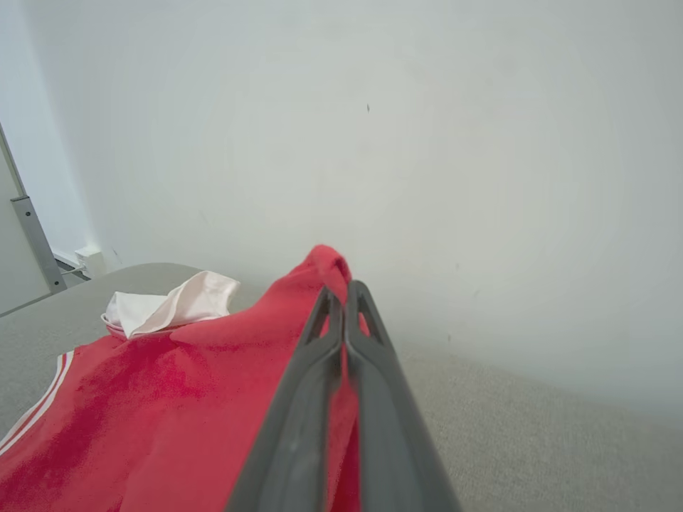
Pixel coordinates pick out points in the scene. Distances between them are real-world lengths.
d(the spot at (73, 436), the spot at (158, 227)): 679 mm.
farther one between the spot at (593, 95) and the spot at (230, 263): The spot at (230, 263).
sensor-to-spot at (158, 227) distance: 890 mm.
